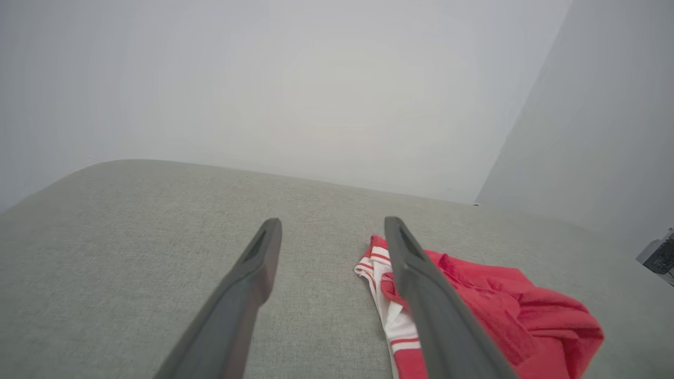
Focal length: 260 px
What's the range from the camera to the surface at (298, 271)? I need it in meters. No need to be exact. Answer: 0.27
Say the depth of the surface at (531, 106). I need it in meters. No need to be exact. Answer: 0.69
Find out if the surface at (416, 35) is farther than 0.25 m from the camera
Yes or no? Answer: yes
